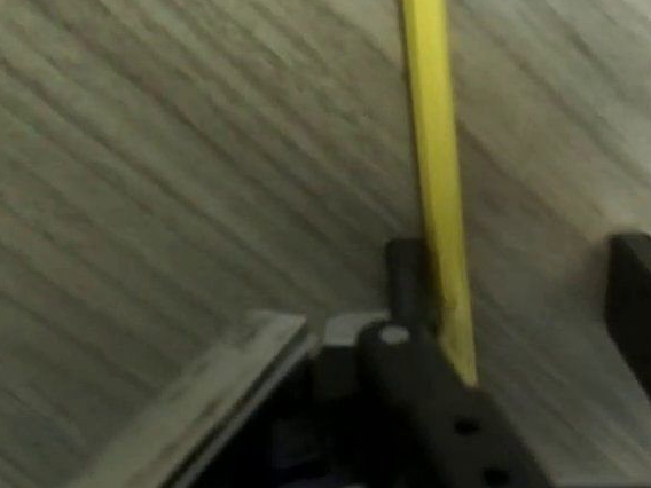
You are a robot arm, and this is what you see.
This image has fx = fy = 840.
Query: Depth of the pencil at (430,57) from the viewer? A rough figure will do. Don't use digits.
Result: fifteen centimetres
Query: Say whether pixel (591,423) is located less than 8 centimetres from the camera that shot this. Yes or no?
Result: no
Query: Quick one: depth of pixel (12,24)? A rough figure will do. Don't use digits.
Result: sixteen centimetres
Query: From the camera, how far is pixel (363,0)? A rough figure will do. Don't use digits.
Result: fifteen centimetres
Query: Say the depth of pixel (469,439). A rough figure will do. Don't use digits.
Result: nine centimetres
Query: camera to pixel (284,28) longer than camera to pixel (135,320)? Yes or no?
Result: no
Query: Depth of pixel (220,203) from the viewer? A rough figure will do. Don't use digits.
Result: seventeen centimetres
